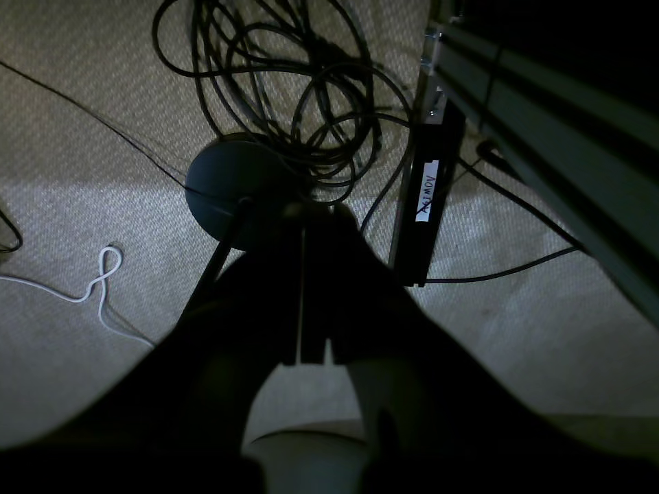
1. quick q: the spot at (x=107, y=21) farther from cam than the carpeted floor at (x=43, y=357)?
no
2. How far away from the viewer does the spot at (x=84, y=392) sit?
approx. 122.0 cm
3. Range to the spot at (x=98, y=337)?
approx. 104.8 cm
4. Please give distance of the spot at (x=484, y=245) from the carpeted floor at (x=43, y=357).
approx. 131.5 cm
